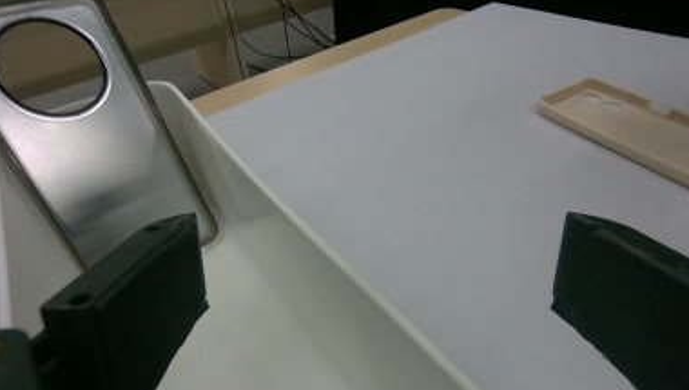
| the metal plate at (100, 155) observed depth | 0.228m |
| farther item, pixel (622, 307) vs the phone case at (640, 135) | the phone case at (640, 135) |
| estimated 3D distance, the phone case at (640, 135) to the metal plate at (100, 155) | 0.406m |
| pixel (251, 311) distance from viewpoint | 0.224m |
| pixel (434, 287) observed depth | 0.230m |
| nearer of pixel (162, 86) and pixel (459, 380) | pixel (459, 380) |
